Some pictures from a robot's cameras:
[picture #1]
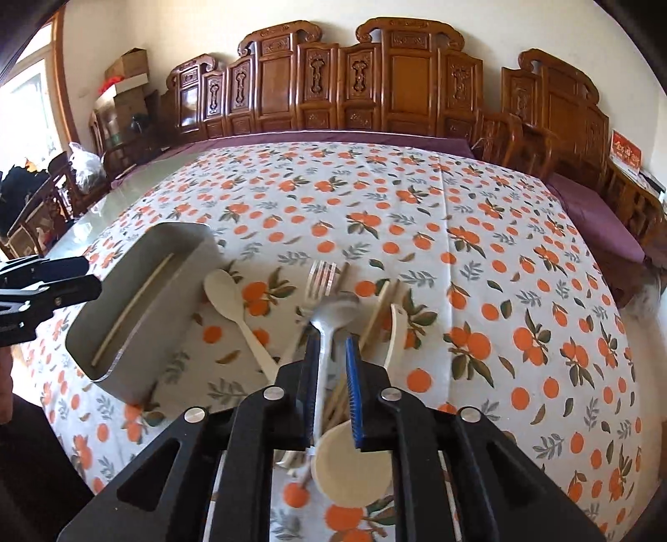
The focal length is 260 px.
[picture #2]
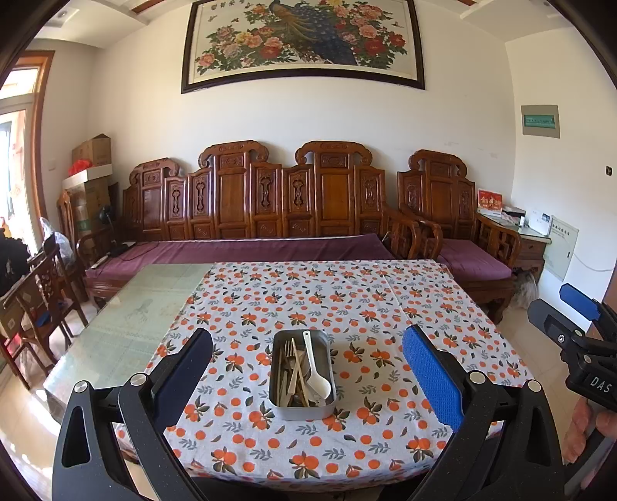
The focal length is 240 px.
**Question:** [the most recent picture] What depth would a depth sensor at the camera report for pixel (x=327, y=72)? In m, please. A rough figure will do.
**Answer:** 1.24 m.

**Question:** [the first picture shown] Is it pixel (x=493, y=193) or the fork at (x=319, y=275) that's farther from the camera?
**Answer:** Pixel (x=493, y=193).

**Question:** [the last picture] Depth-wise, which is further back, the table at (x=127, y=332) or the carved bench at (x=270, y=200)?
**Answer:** The carved bench.

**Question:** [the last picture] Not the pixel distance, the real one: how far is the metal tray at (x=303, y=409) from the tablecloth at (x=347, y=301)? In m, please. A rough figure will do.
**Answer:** 0.42 m.

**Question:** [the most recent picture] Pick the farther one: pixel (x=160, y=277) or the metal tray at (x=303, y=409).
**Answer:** Pixel (x=160, y=277).

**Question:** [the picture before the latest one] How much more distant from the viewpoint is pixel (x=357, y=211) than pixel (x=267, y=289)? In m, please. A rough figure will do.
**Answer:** 0.09 m.

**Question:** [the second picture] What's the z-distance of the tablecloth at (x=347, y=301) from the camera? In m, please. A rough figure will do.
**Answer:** 0.73 m.

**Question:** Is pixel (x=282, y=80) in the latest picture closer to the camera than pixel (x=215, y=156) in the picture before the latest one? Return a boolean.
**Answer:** False

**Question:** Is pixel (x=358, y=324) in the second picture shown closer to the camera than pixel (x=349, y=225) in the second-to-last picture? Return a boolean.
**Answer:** False

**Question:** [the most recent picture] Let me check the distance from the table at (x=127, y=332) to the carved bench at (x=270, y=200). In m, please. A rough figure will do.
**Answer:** 1.21 m.

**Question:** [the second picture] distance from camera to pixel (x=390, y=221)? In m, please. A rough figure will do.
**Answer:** 1.40 m.

